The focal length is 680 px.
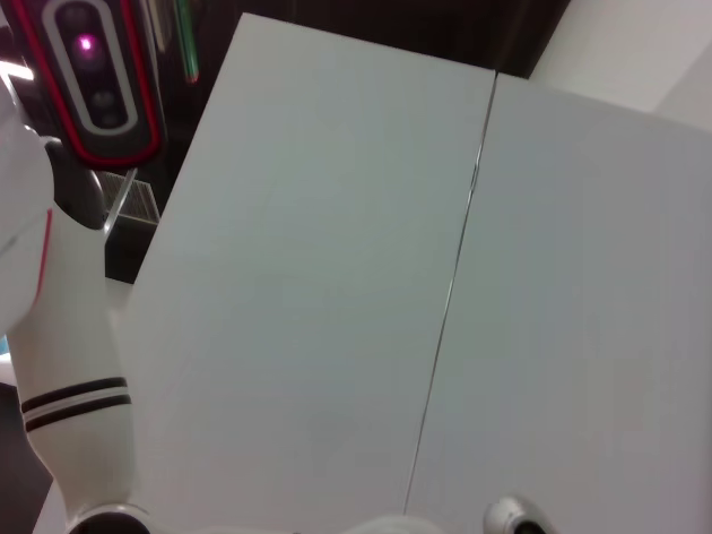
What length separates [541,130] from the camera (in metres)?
1.012

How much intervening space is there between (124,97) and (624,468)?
78.2 centimetres

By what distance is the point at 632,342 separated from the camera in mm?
925

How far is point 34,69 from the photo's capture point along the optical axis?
28.6 cm

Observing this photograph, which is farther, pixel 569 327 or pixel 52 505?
pixel 569 327

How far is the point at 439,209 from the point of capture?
948mm

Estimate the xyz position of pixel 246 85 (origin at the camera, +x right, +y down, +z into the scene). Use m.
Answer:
(-0.157, -0.261, 0.989)

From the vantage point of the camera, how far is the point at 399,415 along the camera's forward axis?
2.783 ft

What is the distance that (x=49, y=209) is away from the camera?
399mm

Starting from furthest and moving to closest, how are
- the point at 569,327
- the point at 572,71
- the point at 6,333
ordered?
1. the point at 572,71
2. the point at 569,327
3. the point at 6,333

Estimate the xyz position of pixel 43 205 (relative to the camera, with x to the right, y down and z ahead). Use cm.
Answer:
(-17.5, -3.5, 38.8)

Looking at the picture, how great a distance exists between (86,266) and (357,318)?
1.476ft

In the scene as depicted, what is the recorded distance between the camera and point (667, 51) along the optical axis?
182.2cm

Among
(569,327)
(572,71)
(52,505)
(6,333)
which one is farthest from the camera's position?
(572,71)

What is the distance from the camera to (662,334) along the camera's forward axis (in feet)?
3.074

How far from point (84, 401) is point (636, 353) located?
28.56 inches

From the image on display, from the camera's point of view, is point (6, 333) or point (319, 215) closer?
point (6, 333)

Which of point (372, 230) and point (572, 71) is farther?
point (572, 71)

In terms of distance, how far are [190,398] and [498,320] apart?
0.406 metres

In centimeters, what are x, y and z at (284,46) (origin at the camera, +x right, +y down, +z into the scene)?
(-10.6, -32.4, 101.6)

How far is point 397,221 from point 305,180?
0.454 ft

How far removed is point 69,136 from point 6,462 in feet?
11.373

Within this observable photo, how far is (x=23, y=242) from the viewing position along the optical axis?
0.380 meters
